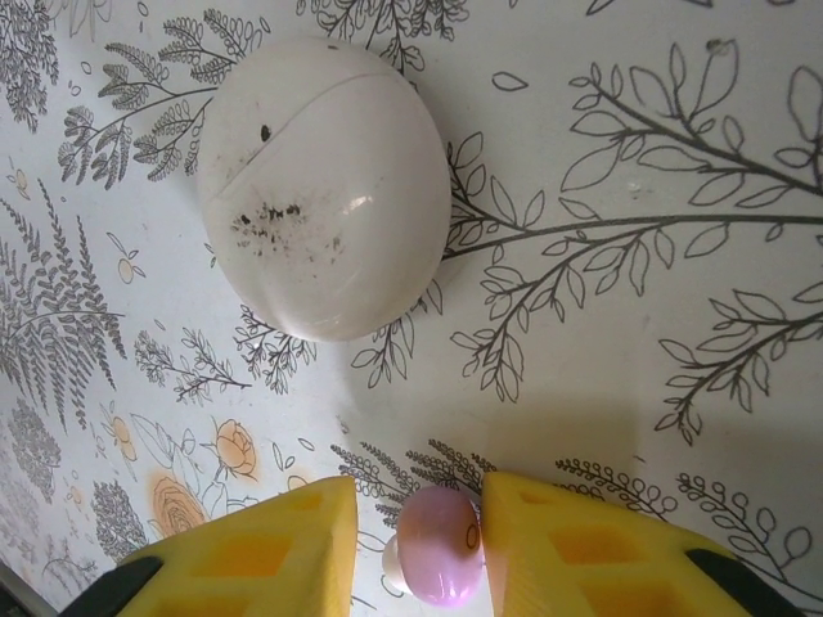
The estimated depth of the white case at (322, 187) from the camera is 71 mm.
To bring the tool in line with the white case at (322, 187), nudge it left.
With respect to the gripper tips, the lateral displacement of the glossy pink earbud at (440, 566) is 3 mm to the right.
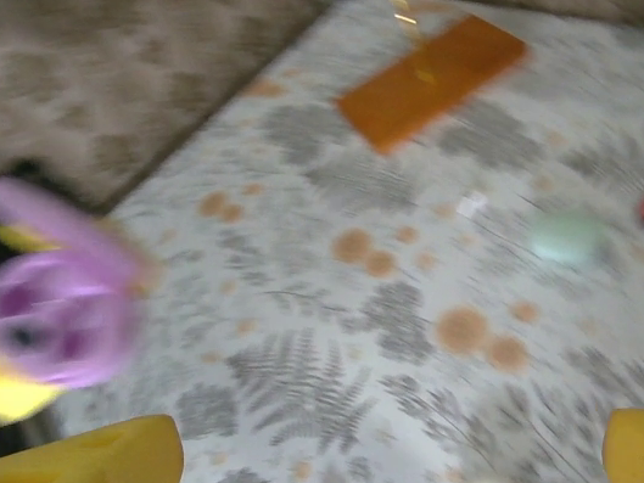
The estimated depth of the purple case at (61, 310) from the camera is 160 mm.
To bring the tool in line with the purple case at (61, 310), nudge it left.
